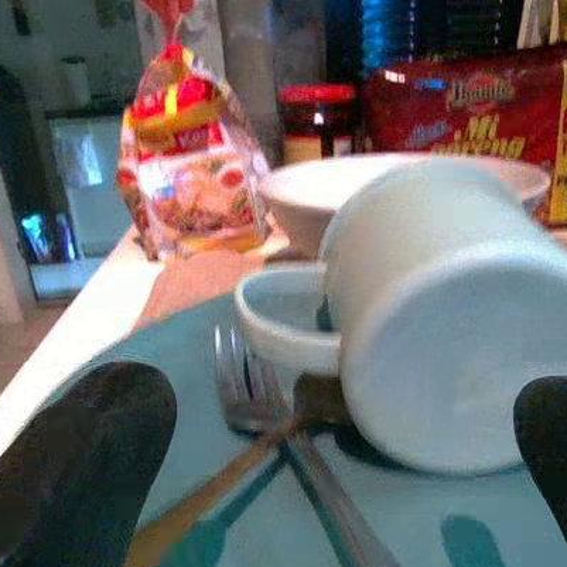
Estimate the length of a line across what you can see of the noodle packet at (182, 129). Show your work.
Actual size ≈ 8.9 cm
Edges: (121, 128), (250, 131)
Apparent size = √((250 - 121)² + (131 - 128)²) = 129 px
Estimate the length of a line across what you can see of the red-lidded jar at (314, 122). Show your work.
Actual size ≈ 5.8 cm
Edges: (283, 125), (356, 119)
Apparent size = √((356 - 283)² + (125 - 119)²) = 73 px
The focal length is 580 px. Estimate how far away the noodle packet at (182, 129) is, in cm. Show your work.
Depth = focal length × actual size / apparent size = 580 × 8.9 / 129 = 40.0 cm
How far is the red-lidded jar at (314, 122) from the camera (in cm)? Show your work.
Depth = focal length × actual size / apparent size = 580 × 5.8 / 73 = 46.1 cm
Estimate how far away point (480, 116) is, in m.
0.396
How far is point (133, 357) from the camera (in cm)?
21.1
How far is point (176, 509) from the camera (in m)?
0.145
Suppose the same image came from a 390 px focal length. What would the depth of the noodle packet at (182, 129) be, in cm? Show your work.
Depth = focal length × actual size / apparent size = 390 × 8.9 / 129 = 26.9 cm
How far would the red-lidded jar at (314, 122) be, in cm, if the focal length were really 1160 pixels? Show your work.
Depth = focal length × actual size / apparent size = 1160 × 5.8 / 73 = 92.2 cm
